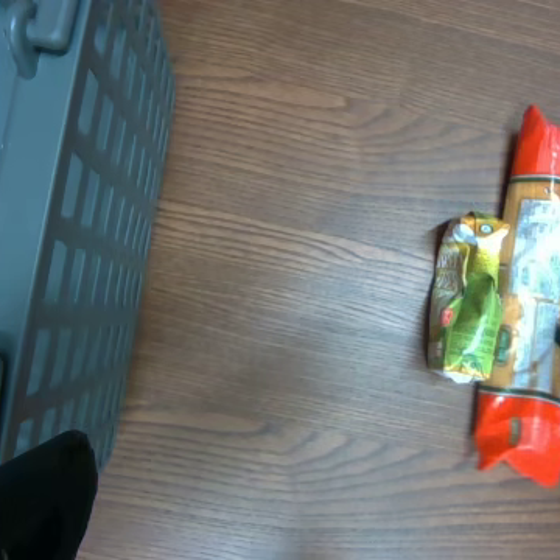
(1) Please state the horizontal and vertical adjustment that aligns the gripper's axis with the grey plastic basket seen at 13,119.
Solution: left by 11.5 cm, then up by 4.7 cm
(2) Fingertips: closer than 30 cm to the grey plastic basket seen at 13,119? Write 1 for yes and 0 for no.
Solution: 1
